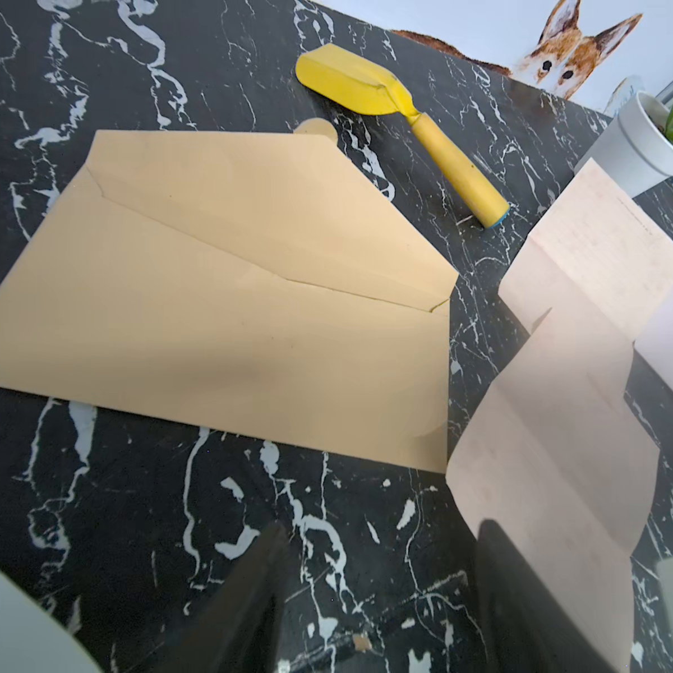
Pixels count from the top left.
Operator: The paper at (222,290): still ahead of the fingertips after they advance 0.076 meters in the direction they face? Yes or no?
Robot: yes
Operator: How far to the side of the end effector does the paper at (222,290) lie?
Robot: 84 millimeters left
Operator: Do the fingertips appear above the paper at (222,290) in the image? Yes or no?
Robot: no
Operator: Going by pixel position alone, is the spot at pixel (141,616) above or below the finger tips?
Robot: below
